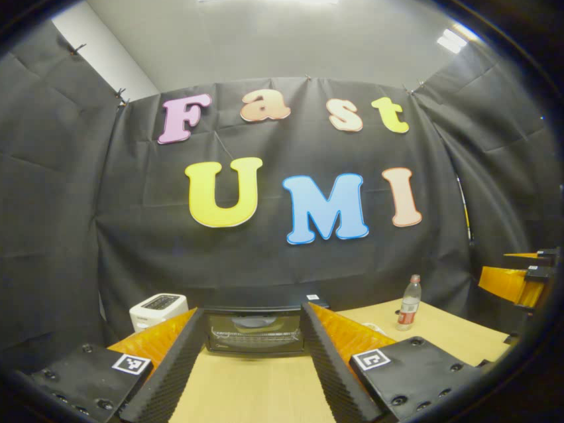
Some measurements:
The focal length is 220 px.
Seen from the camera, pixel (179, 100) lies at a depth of 0.990 m.
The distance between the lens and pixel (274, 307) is 0.499 m.
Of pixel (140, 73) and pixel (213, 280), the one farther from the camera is pixel (140, 73).
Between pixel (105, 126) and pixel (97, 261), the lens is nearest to pixel (97, 261).
